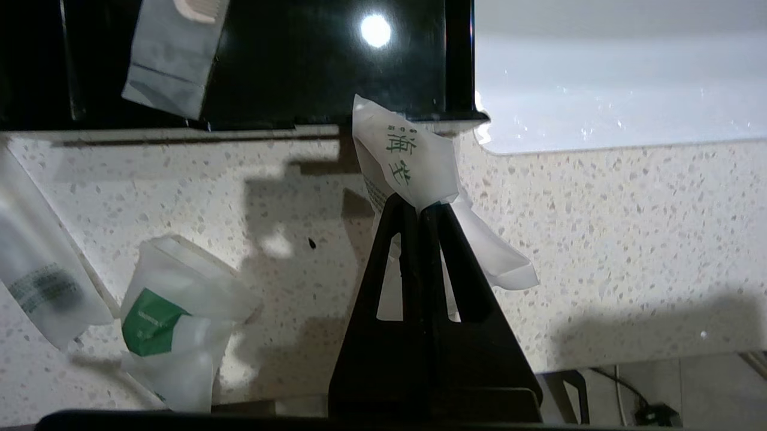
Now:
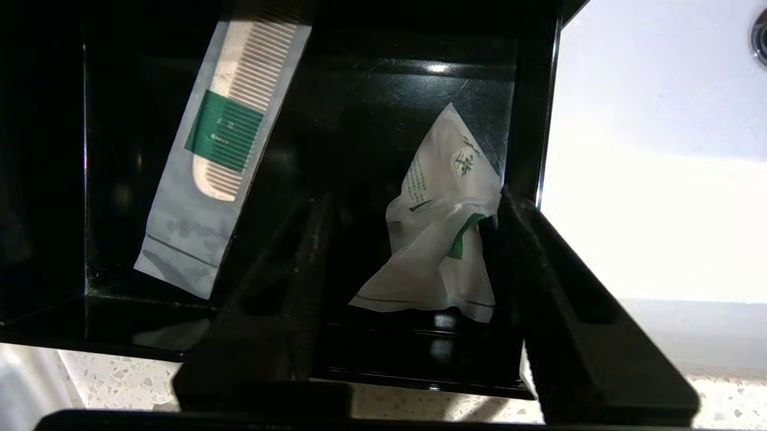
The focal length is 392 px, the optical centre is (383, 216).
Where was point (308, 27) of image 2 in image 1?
out of view
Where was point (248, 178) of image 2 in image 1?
[226, 2]
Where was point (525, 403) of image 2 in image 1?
[486, 185]
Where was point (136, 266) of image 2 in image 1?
[124, 95]
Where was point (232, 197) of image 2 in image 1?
[213, 19]
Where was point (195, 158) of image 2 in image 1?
out of view
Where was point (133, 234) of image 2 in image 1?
[118, 66]
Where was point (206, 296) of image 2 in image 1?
[195, 116]
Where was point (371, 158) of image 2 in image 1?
out of view
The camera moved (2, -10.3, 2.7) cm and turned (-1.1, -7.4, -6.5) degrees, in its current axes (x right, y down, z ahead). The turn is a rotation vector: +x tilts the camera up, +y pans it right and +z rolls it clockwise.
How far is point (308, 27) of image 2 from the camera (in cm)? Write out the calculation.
Match in image 1: out of view, so can't triangulate
Estimated depth ≈ 16.8 cm
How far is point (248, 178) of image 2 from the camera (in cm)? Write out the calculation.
Match in image 1: (226, 2)
Lens distortion: small
Without the rotation = (226, 2) rotated by (1.1, 7.4, 6.5) degrees = (305, -13)
Disparity in y = -13 - 178 = -191 px
Pixels from centre = -13 - 216 = -229 px
Depth = (focal length × move down - pixels from centre × move ahead) / disparity = (392 × (-10.3) - (-229) × 2.7) / (-191) = (-4037.6 - (-618.3)) / (-191) = -3419.3 / (-191) = 17.9 cm
